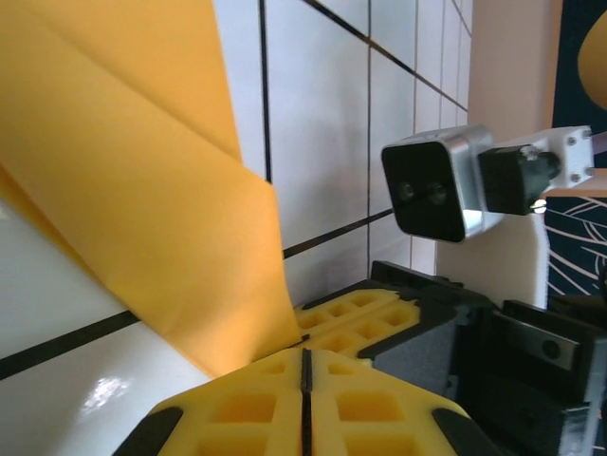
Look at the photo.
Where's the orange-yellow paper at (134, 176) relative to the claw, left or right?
Left.
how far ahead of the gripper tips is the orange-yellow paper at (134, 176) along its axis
About 1.1 cm.
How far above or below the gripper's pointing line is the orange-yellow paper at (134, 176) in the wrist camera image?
Up: 4.6 cm.
